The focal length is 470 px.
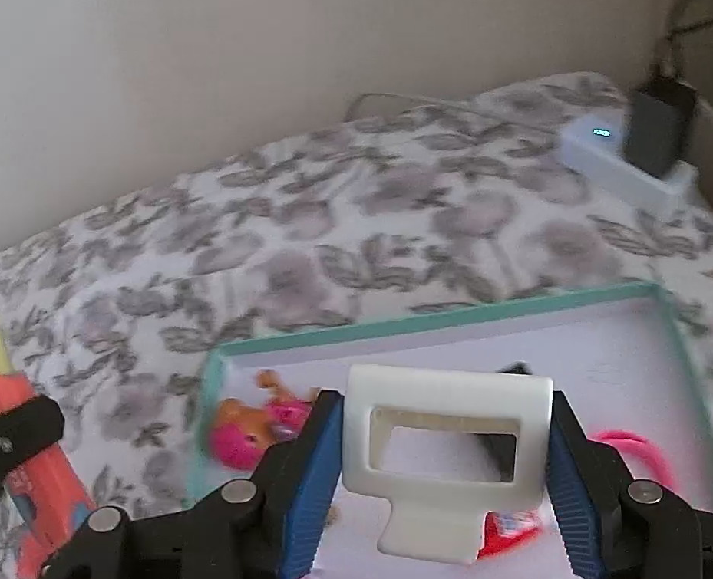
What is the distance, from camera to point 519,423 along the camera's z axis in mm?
102

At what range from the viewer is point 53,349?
1.357 feet

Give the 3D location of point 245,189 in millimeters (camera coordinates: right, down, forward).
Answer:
(-115, -99, 464)

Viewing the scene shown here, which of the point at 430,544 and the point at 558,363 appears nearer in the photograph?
the point at 430,544

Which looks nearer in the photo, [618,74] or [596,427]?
[596,427]

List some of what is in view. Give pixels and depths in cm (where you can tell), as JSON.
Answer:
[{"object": "white charger", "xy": [624, 171], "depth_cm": 31.0}, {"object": "tray", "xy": [428, 336], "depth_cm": 29.1}, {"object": "white plastic clip", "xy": [447, 451], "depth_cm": 25.4}, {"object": "pink ring", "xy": [632, 447]}]

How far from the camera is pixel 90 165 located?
21.14 inches

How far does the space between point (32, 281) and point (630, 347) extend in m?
0.65

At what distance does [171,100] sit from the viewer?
1.596 ft

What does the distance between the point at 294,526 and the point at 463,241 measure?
0.30 metres

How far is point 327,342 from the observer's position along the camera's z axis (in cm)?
30.2

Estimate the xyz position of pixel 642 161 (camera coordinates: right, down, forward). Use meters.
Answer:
(0.207, -0.095, 0.292)

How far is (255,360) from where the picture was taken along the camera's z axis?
32.1 centimetres

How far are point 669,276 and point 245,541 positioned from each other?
1.032ft

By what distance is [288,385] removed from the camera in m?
0.31

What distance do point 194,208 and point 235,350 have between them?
21.8cm

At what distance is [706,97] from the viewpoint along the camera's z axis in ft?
1.17

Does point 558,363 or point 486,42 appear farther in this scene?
point 486,42
